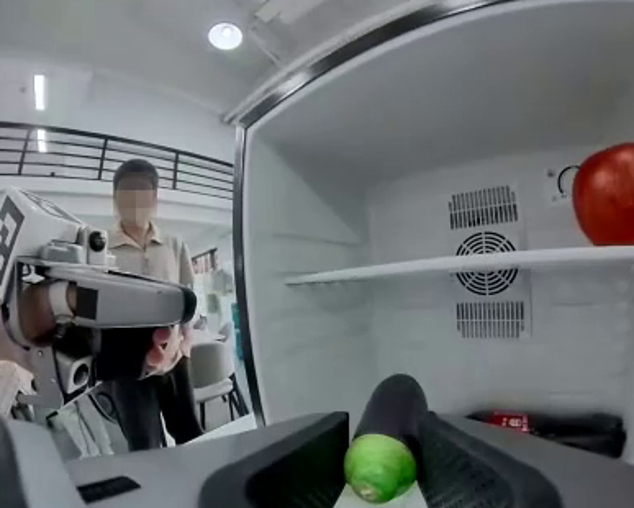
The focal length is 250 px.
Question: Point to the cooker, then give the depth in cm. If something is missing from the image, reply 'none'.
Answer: none

Question: Where along the depth axis is point [217, 354], counting from the camera? Reply in plain English.
Answer: Relative to the camera, point [217, 354] sits at a depth of 145.5 cm.

Question: what is distance between point [539, 105] and point [205, 240]
Reply in plain English.
Answer: distance from point [539, 105] to point [205, 240] is roughly 663.5 cm

